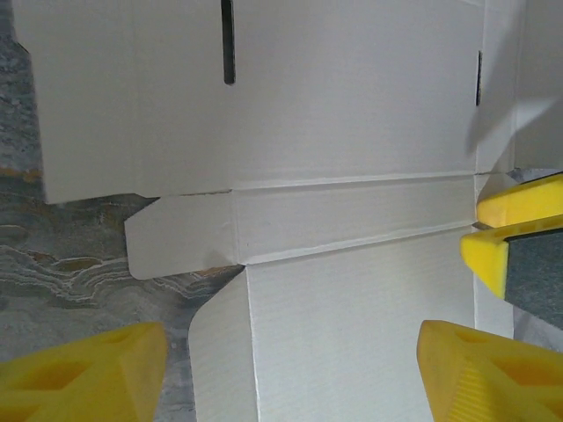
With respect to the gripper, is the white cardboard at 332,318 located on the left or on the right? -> right
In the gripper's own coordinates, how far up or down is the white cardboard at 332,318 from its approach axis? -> 7.5 cm down
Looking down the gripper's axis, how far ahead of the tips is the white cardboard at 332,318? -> 9.0 cm
